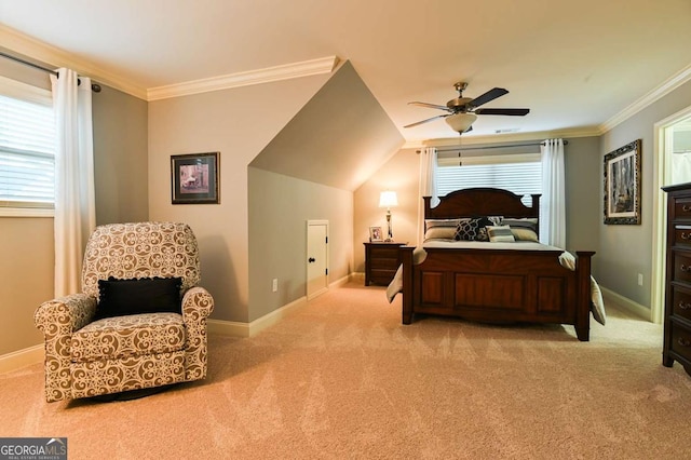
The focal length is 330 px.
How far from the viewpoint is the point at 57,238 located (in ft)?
8.22

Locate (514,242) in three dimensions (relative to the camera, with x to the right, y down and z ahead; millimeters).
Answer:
(2065, 152, 4020)

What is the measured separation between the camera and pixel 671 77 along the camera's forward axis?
9.82 feet

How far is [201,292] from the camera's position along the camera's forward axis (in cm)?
211

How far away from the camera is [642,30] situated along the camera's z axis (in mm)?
2283

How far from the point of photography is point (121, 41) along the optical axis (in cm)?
242

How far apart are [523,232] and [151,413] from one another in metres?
4.30

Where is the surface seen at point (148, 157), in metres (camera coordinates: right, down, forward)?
(-2.01, -0.74, 3.35)

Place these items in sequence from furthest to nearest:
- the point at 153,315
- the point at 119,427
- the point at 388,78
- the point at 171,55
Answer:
the point at 388,78 → the point at 171,55 → the point at 153,315 → the point at 119,427

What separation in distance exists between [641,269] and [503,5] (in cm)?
328

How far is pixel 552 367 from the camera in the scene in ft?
7.65

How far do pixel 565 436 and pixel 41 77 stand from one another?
13.5 ft

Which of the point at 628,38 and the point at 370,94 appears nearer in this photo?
the point at 628,38

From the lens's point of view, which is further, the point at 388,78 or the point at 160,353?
the point at 388,78

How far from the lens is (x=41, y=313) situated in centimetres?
181

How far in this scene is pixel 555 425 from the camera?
65.7 inches

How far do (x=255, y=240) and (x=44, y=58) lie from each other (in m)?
2.10

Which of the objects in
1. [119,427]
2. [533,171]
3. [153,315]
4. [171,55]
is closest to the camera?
[119,427]

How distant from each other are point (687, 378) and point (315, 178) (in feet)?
12.2

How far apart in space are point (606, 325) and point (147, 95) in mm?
5124

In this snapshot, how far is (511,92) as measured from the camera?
11.2 feet

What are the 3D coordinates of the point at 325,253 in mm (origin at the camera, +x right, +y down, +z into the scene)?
(-285, 332, 4699)

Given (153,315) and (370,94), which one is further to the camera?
(370,94)
